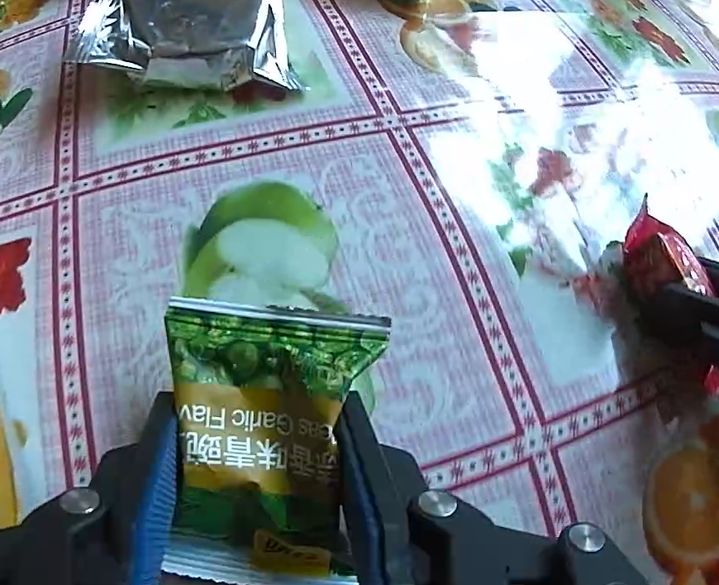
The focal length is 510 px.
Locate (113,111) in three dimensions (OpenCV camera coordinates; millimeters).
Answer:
(-92, -71, 170)

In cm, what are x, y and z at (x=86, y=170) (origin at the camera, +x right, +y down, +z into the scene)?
(-9.5, -4.4, 15.7)

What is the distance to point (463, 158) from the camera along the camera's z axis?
17.5 centimetres

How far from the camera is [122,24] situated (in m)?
0.165

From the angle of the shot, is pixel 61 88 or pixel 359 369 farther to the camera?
pixel 61 88

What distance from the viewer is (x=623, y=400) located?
13.8cm

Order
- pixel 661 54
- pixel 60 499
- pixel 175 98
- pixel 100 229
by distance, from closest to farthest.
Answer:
1. pixel 60 499
2. pixel 100 229
3. pixel 175 98
4. pixel 661 54

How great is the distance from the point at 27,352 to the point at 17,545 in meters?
0.083

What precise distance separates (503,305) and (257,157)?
9.4 centimetres

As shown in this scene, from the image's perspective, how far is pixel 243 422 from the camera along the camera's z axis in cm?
10.3

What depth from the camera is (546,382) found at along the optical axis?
0.457 ft

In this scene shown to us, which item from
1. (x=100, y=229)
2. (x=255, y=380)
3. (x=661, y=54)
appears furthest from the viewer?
(x=661, y=54)

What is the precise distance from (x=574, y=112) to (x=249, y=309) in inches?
6.51

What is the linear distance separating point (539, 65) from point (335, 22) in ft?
0.310

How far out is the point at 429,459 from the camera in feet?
0.415

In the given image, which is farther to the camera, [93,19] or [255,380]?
[93,19]

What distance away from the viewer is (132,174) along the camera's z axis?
0.517ft

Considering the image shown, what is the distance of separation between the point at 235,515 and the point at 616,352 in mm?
120

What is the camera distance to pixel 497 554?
69 millimetres

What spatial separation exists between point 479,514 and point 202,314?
0.072 meters

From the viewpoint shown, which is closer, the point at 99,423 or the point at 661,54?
the point at 99,423

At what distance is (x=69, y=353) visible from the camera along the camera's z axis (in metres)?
0.127

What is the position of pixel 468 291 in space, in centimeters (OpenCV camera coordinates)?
(3.3, 0.0, 15.0)
